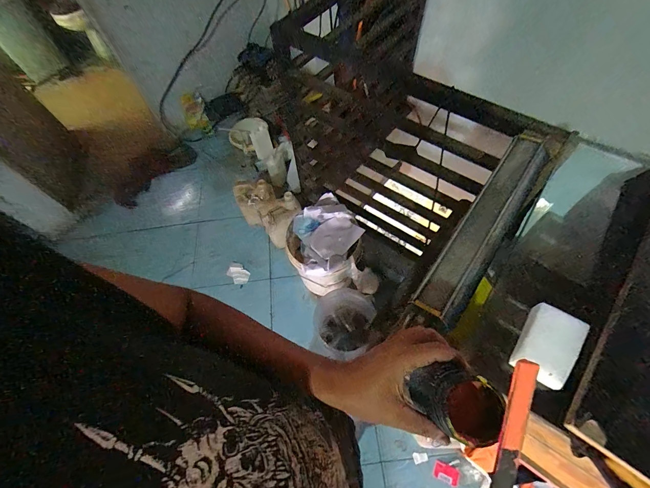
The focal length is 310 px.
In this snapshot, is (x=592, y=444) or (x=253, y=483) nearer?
(x=253, y=483)

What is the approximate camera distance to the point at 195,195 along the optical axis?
1.865m

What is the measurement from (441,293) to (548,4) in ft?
5.337

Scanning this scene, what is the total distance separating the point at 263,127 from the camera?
169.6 cm

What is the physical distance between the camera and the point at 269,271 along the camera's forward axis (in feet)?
5.062

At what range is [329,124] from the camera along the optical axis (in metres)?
1.246

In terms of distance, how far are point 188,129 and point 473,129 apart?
1.787 metres

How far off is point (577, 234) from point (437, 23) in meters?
1.273

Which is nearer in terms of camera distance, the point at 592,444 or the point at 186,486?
the point at 186,486

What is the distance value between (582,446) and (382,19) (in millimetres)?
1500

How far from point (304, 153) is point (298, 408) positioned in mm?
1151

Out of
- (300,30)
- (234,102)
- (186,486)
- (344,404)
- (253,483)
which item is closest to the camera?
(186,486)

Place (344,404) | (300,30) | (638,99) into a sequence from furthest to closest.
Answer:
(638,99), (300,30), (344,404)

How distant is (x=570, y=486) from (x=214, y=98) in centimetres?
233.7

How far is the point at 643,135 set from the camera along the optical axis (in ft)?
4.725

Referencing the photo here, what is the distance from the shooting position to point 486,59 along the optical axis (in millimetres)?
1514

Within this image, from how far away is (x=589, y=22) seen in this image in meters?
1.325

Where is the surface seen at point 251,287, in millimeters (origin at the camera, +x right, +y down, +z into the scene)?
(-364, 217, 1534)

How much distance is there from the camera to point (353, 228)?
1244 millimetres

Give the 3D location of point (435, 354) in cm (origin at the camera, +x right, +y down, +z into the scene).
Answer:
(10.8, 10.8, 30.2)

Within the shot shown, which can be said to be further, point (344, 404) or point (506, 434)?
point (344, 404)

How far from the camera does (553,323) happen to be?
1.290 feet

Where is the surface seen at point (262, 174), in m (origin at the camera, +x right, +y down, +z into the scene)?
(-0.353, -0.391, 1.746)
